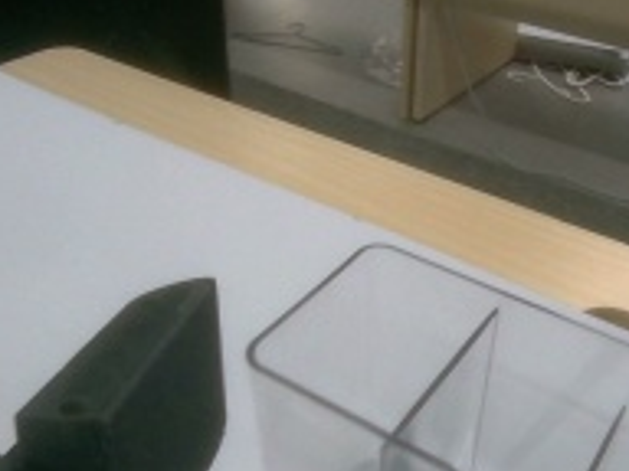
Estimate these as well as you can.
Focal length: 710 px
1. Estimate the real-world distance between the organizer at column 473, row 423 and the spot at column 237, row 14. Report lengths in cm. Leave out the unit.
253.0
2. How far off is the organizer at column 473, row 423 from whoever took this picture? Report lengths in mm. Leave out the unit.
209
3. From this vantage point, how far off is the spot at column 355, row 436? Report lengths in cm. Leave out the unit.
16.4
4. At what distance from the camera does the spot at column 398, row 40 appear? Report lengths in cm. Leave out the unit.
235.6
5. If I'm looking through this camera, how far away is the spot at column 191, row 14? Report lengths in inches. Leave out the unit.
56.1
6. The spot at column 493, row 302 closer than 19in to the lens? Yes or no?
Yes.
